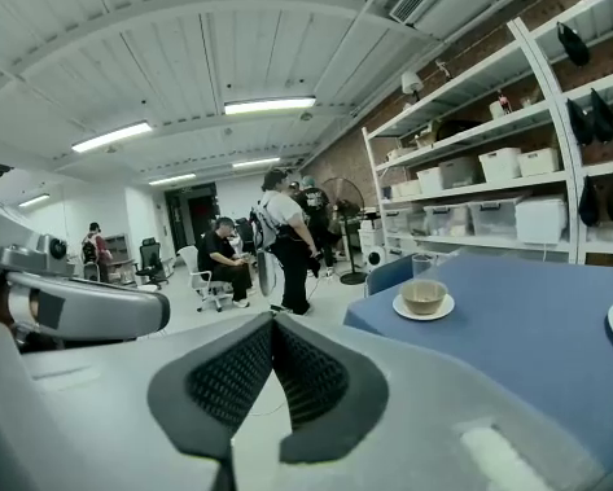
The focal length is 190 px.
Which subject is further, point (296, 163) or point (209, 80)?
point (296, 163)

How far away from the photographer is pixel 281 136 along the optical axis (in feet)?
12.816

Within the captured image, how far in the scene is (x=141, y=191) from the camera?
364.9 centimetres

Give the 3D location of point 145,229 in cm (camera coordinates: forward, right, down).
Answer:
(378.3, -387.7, -27.5)

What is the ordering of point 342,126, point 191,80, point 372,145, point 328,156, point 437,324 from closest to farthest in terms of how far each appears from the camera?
point 437,324, point 191,80, point 372,145, point 342,126, point 328,156

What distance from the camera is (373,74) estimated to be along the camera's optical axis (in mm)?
2163

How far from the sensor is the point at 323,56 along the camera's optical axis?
5.475 feet

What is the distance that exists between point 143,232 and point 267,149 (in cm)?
374.3

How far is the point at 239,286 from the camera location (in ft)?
7.671

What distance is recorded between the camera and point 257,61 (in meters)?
1.539

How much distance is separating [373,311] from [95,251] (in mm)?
4892

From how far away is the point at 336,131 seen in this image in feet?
12.014

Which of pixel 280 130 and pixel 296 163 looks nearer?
pixel 280 130

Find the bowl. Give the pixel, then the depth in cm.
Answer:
(421,298), 43.0 cm

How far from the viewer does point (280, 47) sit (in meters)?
1.407

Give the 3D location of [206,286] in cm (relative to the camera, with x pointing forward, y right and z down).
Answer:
(225.0, -123.0, 55.1)

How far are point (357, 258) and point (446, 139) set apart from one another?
8.257 ft

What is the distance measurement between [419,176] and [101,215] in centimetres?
549.7
